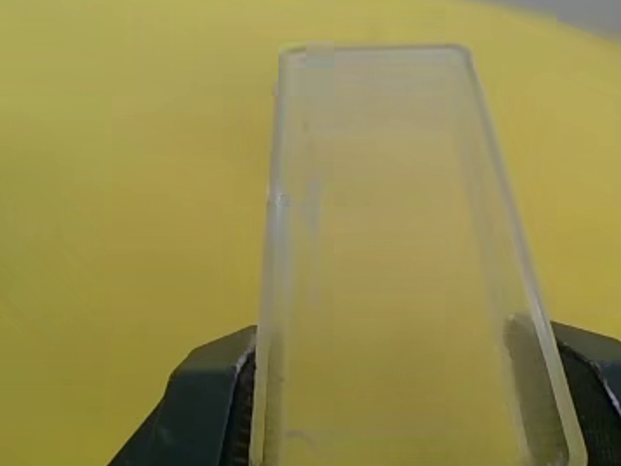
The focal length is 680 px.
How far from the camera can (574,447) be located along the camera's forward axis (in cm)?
7.0

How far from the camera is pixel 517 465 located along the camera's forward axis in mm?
78

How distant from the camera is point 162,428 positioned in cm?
6.8

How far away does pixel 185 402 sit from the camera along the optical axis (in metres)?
0.072

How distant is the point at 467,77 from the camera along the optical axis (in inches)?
5.32

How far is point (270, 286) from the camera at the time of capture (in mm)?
93

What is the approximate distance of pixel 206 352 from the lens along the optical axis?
0.082m
